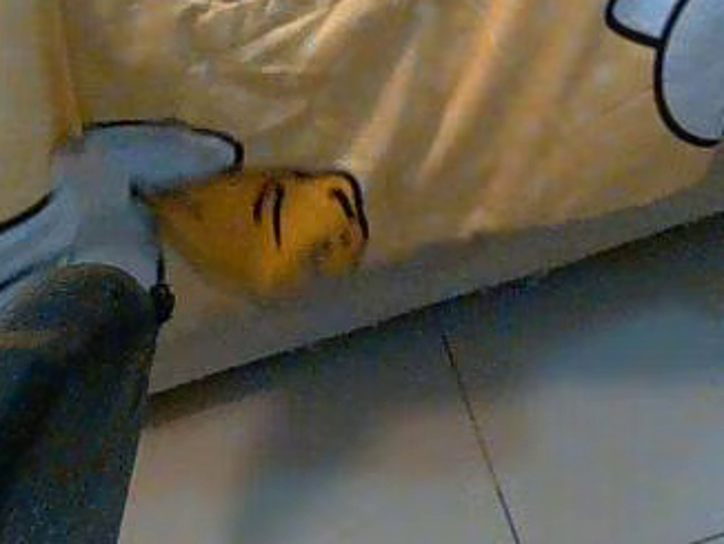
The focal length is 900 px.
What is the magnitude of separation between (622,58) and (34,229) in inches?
13.22

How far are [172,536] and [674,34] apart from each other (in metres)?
0.572

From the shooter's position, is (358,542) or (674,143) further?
(358,542)

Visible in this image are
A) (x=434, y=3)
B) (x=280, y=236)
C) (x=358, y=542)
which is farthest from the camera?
(x=358, y=542)

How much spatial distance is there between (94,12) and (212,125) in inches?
3.70

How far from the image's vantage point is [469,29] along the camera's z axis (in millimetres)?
490

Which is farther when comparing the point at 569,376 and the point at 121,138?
the point at 569,376

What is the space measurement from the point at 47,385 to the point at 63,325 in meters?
0.010

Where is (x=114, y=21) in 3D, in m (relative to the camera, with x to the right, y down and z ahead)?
(-0.130, -0.132, 0.473)

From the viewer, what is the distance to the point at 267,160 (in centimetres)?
55.1

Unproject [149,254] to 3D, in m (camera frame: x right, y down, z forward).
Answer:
(-0.139, -0.012, 0.600)

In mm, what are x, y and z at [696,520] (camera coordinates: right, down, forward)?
(264, 196, 720)

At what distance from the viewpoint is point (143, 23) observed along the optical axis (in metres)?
0.477

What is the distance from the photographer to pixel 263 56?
0.502 meters

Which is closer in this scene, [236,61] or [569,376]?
[236,61]

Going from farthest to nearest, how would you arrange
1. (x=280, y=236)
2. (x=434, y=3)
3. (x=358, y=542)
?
(x=358, y=542) → (x=280, y=236) → (x=434, y=3)

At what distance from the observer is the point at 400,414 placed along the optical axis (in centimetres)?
81.1

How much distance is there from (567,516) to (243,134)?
0.420 metres

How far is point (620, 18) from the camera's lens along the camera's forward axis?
18.74 inches

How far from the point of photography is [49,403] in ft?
0.244

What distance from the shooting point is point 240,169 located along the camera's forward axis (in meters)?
0.559

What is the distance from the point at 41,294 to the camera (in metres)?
0.093

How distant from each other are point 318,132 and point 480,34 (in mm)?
114
